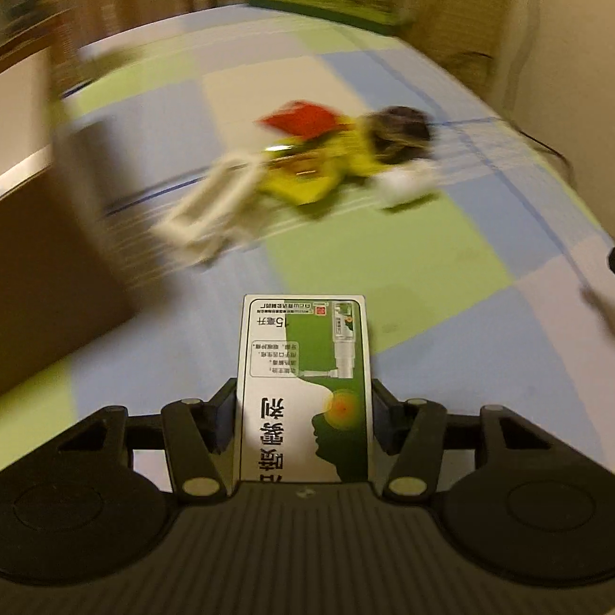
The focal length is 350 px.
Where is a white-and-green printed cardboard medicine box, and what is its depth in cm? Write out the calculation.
Pixel: (307, 388)
Edges: (236, 388), (370, 389)
Apparent size = √((370 - 236)² + (389 - 388)²) = 134 px
Actual size ≈ 5.2 cm
Depth = focal length · actual size / apparent size = 350 · 5.2 / 134 = 13.6 cm
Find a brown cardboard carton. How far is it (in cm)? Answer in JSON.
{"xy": [21, 294], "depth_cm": 12.2}
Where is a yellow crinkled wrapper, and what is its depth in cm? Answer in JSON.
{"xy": [314, 171], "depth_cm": 22.8}
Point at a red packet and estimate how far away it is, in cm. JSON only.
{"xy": [297, 121], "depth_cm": 24.5}
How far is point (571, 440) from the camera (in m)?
0.16
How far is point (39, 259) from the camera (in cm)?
11.7
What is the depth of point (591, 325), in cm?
20.0
